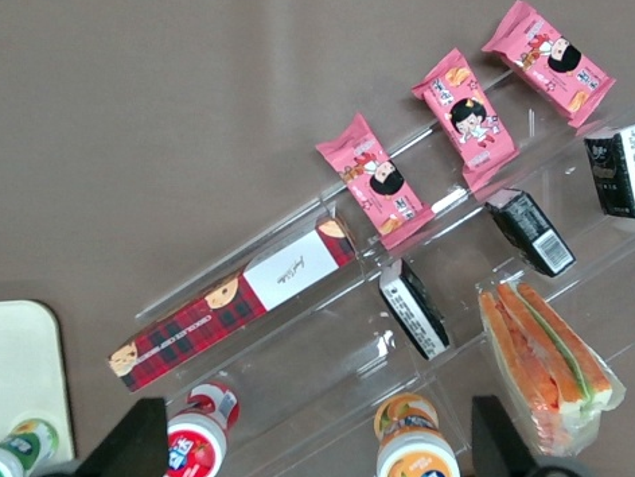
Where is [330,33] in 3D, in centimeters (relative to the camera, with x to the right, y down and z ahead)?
(1.4, -21.4, 53.3)

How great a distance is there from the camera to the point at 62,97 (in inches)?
22.05

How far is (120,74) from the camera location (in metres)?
0.553

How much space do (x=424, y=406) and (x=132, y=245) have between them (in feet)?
1.156

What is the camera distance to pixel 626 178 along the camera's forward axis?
15.49 inches

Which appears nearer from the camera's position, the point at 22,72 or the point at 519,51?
the point at 519,51

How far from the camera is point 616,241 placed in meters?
0.537

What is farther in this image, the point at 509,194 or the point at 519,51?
the point at 519,51

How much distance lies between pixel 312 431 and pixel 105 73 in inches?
17.52

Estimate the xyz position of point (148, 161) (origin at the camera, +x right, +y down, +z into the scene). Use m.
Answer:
(-0.178, -0.083, 0.562)

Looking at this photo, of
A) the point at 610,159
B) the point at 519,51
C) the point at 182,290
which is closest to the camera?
the point at 610,159

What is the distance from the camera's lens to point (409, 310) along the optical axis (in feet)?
1.372

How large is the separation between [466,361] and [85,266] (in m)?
0.416

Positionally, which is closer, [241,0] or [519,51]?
[519,51]

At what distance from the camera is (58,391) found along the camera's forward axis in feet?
1.963

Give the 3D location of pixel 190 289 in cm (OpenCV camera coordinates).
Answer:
(-13.6, 5.4, 57.5)

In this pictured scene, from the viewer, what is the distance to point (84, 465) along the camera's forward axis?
0.113 m

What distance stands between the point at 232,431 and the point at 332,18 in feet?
1.516

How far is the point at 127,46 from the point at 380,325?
0.398 m

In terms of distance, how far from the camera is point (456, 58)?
0.473 meters

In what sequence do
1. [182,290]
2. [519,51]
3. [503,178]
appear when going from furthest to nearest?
1. [182,290]
2. [503,178]
3. [519,51]

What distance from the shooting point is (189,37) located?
1.783 feet

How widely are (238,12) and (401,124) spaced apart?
20.5 centimetres
